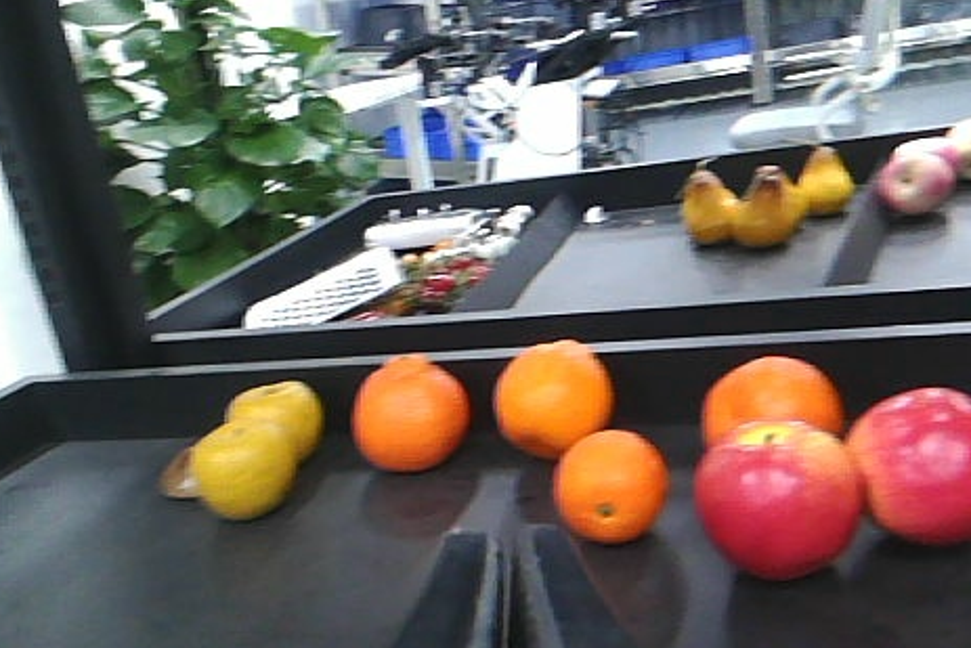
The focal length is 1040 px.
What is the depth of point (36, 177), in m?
1.061
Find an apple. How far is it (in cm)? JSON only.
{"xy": [930, 451], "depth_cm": 59.7}
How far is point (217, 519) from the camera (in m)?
0.865
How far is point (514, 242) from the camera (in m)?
1.498
